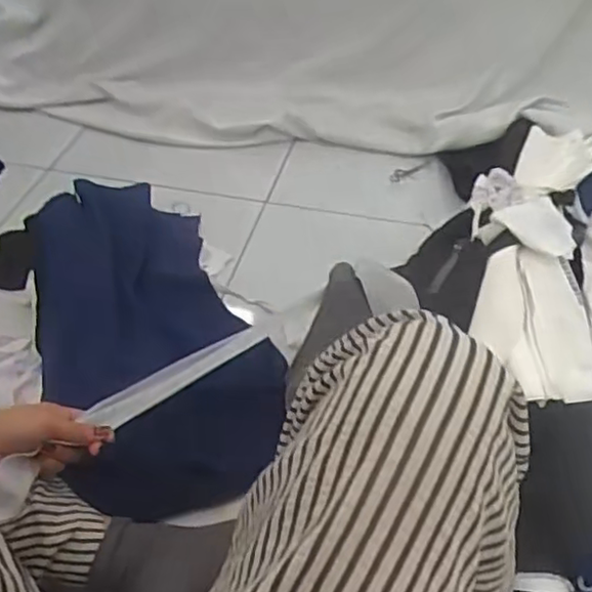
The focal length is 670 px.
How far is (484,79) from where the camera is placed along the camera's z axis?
49.37 inches

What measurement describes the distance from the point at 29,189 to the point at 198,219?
0.953 feet

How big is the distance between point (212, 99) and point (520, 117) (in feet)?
1.861

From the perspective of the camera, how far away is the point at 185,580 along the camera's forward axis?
64.0 cm

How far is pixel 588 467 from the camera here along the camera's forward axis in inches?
29.34

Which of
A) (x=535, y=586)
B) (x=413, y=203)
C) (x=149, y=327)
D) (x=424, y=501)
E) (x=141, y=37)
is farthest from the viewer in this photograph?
(x=141, y=37)

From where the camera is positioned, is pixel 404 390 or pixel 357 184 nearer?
pixel 404 390

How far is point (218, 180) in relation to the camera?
3.683 ft

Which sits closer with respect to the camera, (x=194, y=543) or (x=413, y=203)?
(x=194, y=543)

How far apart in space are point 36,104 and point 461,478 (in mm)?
1144

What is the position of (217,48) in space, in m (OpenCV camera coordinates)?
(-0.145, -0.459, 1.245)

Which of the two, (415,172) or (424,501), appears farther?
(415,172)

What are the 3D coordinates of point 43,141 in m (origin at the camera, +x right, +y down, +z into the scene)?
(-0.449, -0.274, 1.195)

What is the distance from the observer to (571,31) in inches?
47.67

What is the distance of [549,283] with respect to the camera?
0.851m

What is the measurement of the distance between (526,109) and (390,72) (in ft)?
0.854

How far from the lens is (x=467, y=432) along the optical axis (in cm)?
33.9

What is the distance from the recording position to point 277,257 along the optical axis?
3.319 feet

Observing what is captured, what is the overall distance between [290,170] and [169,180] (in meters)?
0.204

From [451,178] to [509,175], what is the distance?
13.9 centimetres

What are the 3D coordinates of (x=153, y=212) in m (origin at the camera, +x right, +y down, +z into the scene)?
(-0.226, -0.132, 1.063)

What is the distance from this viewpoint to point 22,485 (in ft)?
2.046

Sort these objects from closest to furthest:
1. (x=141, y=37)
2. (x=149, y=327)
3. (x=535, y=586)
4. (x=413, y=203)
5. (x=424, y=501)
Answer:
(x=424, y=501), (x=535, y=586), (x=149, y=327), (x=413, y=203), (x=141, y=37)
